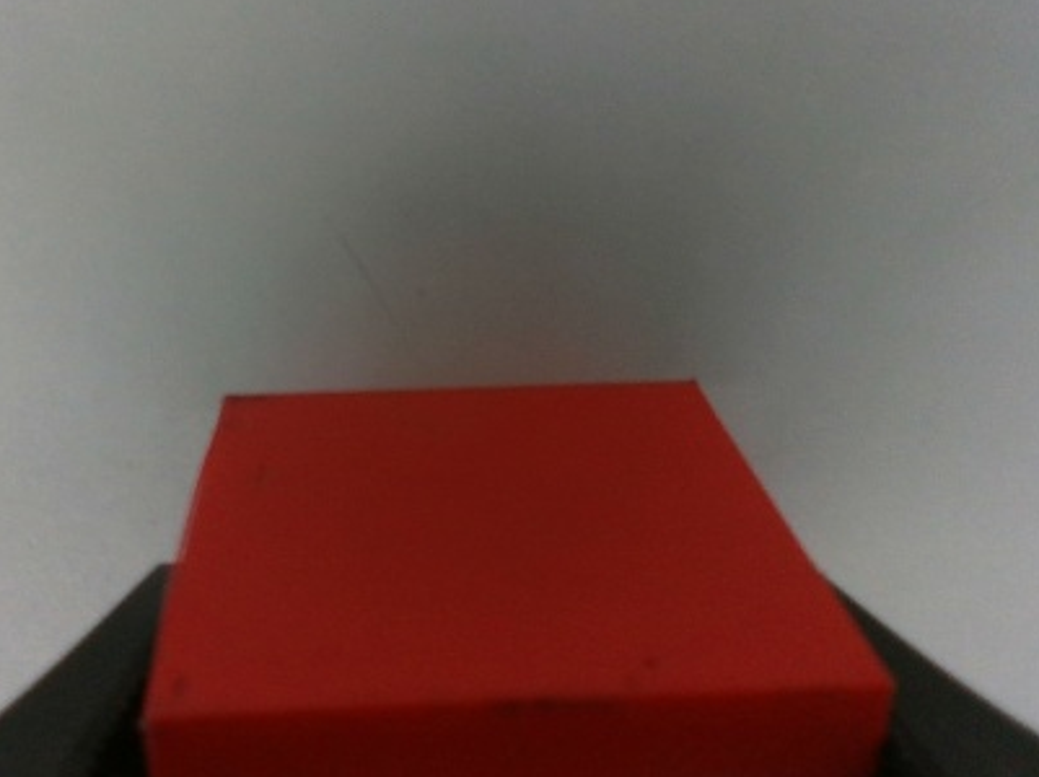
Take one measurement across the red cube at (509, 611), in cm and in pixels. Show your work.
True size ≈ 5.5 cm
Opposite edges: (164, 611), (843, 611)
Size in the image = 843 - 164 = 679 px
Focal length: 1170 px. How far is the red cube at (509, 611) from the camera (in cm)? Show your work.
Distance = focal length · true size / size in the image = 1170 · 5.5 / 679 = 9.5 cm
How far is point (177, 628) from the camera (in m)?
0.090
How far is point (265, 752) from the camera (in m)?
0.083
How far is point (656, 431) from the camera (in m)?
0.126
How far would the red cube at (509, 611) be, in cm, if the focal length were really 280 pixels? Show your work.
Distance = focal length · true size / size in the image = 280 · 5.5 / 679 = 2.3 cm
